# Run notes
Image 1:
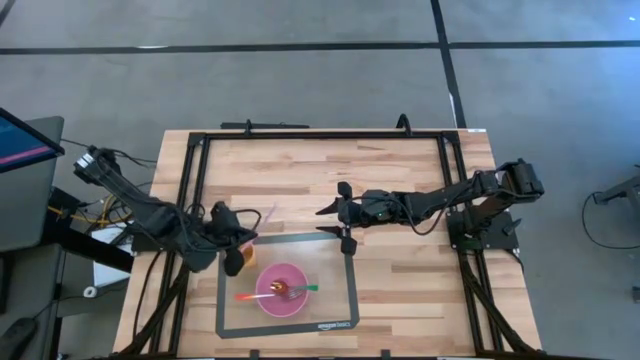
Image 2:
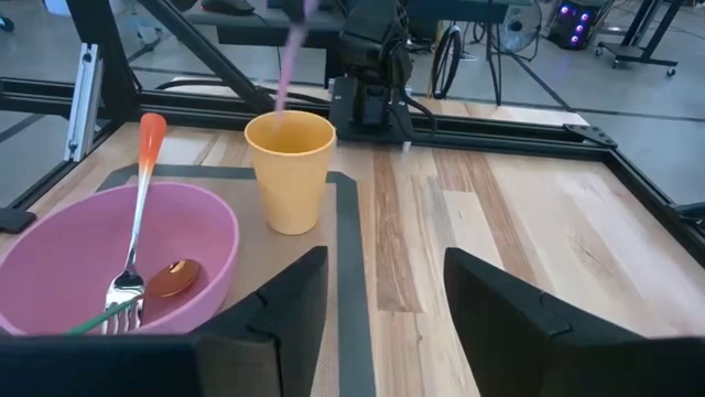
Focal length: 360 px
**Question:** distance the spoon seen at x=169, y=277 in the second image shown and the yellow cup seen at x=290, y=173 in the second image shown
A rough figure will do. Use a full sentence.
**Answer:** The direct distance between the spoon seen at x=169, y=277 in the second image shown and the yellow cup seen at x=290, y=173 in the second image shown works out to 5 inches.

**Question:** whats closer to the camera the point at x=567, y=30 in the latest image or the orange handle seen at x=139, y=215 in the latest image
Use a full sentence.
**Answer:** Depth-wise, of the point at x=567, y=30 in the latest image and the orange handle seen at x=139, y=215 in the latest image, the nearer is the orange handle seen at x=139, y=215 in the latest image.

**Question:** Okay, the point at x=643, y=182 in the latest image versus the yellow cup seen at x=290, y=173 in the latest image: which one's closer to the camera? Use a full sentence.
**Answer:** Comparing the point at x=643, y=182 in the latest image and the yellow cup seen at x=290, y=173 in the latest image, the smaller distance from the camera belongs to the yellow cup seen at x=290, y=173 in the latest image.

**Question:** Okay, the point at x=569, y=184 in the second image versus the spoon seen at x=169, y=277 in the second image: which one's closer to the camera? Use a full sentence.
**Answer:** Comparing how far the point at x=569, y=184 in the second image and the spoon seen at x=169, y=277 in the second image are from the camera, the nearer is the spoon seen at x=169, y=277 in the second image.

